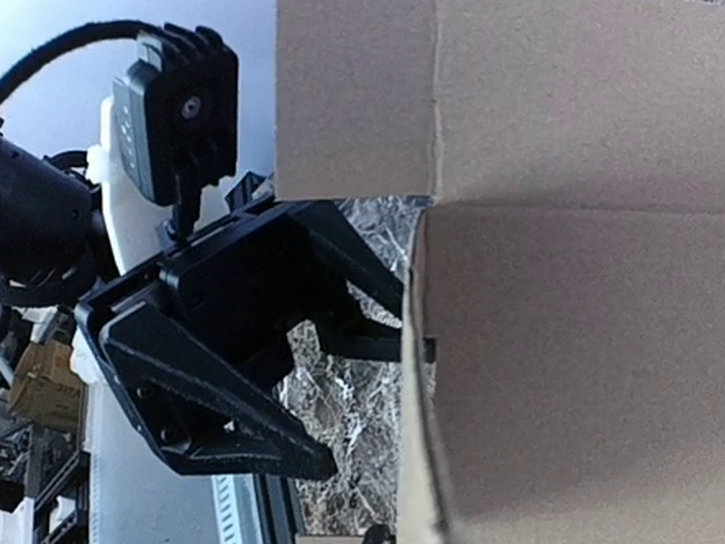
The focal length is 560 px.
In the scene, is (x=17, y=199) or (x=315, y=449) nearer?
(x=315, y=449)

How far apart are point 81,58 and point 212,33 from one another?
0.62 m

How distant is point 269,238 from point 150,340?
64 mm

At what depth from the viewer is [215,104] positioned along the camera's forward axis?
0.17 metres

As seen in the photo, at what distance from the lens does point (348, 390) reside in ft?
1.59

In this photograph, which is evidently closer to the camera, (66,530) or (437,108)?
(437,108)

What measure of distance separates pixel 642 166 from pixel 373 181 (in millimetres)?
65

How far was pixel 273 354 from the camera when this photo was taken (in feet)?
0.74

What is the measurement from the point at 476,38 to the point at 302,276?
0.399 feet

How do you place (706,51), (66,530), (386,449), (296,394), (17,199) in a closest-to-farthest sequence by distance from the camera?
(706,51)
(17,199)
(386,449)
(296,394)
(66,530)

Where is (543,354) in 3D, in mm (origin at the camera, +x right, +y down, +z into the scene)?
(43, 20, 129)

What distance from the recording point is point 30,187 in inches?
8.25

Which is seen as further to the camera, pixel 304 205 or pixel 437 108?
pixel 304 205

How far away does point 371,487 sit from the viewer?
1.380 ft

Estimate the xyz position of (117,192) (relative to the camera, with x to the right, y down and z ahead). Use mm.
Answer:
(-85, -27, 182)

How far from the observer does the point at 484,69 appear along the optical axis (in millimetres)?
125

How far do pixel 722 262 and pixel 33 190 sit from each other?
0.25 metres

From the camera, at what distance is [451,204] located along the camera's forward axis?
13.5 centimetres

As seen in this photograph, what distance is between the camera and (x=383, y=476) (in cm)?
41.8

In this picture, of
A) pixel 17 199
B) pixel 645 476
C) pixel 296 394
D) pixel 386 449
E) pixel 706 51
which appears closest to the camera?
pixel 706 51

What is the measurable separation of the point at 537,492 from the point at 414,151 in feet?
0.31

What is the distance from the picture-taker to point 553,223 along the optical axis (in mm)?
123

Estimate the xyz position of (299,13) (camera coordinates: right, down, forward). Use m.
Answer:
(-0.017, -0.064, 0.130)
